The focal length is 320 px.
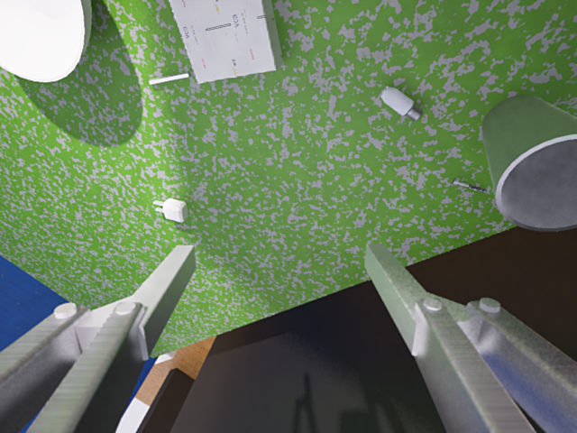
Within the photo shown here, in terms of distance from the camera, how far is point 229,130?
0.368m

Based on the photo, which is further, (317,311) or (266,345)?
(266,345)

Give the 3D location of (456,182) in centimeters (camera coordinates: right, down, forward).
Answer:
(17.4, -3.5, 32.9)

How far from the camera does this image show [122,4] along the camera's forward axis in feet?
1.031

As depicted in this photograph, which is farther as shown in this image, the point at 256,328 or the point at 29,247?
the point at 256,328

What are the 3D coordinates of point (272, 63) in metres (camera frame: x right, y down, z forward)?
(-0.014, -0.137, 0.286)

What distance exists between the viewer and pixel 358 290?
0.694 metres

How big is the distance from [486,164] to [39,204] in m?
0.673

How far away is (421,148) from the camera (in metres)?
0.324

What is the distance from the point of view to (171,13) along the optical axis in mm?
308

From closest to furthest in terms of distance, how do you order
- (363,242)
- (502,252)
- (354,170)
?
(354,170) < (363,242) < (502,252)

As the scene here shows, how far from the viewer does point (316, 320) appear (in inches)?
28.37

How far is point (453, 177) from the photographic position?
0.334 meters

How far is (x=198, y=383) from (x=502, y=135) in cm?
92.8

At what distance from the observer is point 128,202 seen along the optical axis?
490mm

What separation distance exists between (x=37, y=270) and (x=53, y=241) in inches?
6.05

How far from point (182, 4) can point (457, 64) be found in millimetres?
242
